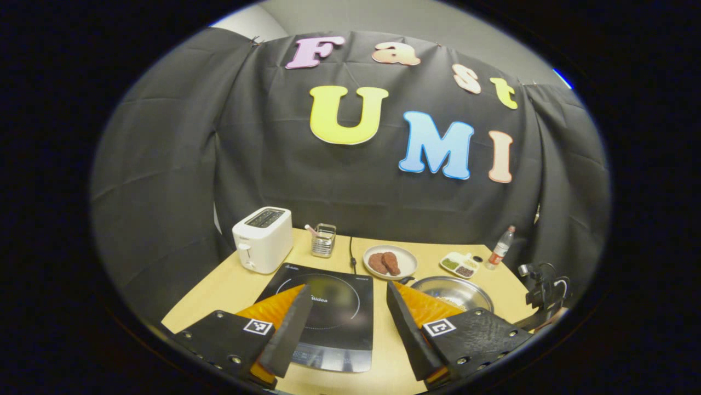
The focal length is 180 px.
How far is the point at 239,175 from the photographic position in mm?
790

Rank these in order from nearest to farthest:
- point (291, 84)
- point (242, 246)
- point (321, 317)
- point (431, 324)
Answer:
point (431, 324) < point (321, 317) < point (242, 246) < point (291, 84)

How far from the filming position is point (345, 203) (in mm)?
813

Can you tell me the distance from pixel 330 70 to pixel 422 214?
0.951 m

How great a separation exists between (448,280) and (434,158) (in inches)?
23.55

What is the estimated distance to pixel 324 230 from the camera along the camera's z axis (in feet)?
2.429

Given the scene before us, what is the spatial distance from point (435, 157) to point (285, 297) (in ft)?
2.729

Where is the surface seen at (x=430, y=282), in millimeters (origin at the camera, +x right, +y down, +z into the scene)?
(256, 287, 461)

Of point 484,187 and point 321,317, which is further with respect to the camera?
point 484,187

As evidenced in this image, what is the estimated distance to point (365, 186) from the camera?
787 mm

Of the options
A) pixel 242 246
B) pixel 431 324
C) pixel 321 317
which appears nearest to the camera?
pixel 431 324

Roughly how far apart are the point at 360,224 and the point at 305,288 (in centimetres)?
70.6

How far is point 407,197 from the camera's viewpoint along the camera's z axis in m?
0.791

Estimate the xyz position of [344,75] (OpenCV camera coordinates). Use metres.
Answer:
(-0.027, -0.702, 0.635)

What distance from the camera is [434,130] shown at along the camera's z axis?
2.278 ft

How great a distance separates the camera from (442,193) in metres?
0.777

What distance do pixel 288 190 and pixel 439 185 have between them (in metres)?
0.734

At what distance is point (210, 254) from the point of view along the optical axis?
683 mm

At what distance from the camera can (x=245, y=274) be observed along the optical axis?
46.5 centimetres

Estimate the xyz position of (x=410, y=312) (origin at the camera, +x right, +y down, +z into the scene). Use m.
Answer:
(0.042, 0.086, 0.093)

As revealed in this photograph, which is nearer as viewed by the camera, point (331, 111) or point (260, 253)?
point (260, 253)

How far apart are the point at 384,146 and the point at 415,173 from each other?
0.200 meters

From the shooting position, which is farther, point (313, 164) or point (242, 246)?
point (313, 164)
